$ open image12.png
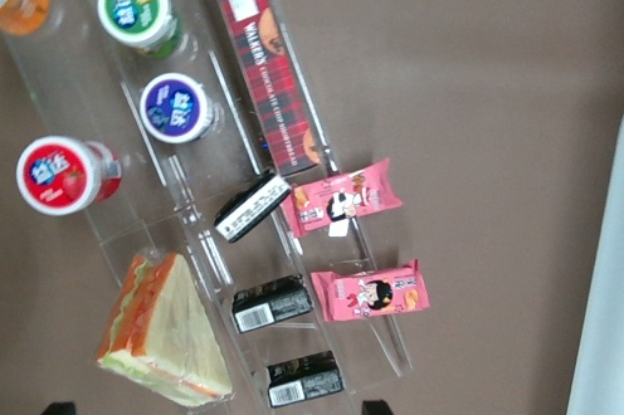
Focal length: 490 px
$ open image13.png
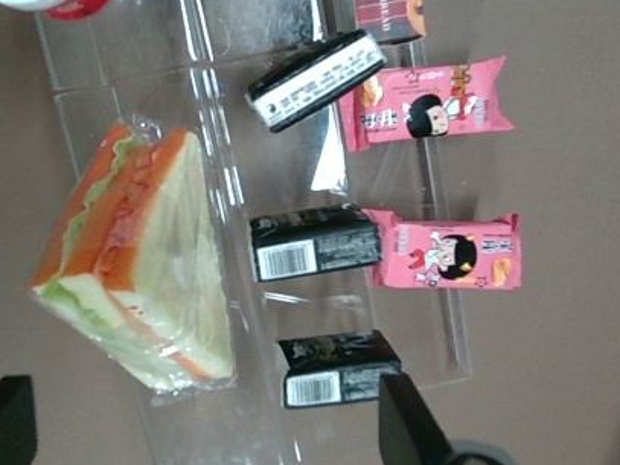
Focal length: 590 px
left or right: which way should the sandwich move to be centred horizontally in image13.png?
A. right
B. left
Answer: A
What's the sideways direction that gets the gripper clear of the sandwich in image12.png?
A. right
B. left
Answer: A
